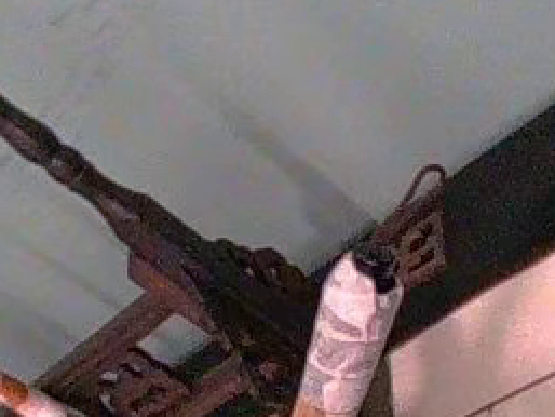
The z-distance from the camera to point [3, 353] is 54 centimeters.
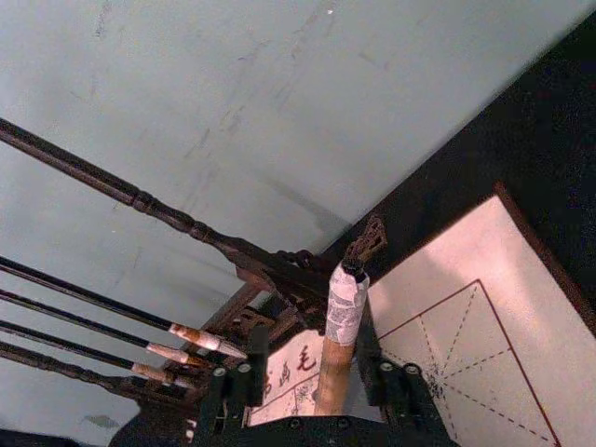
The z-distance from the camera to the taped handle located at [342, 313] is 14 centimeters.
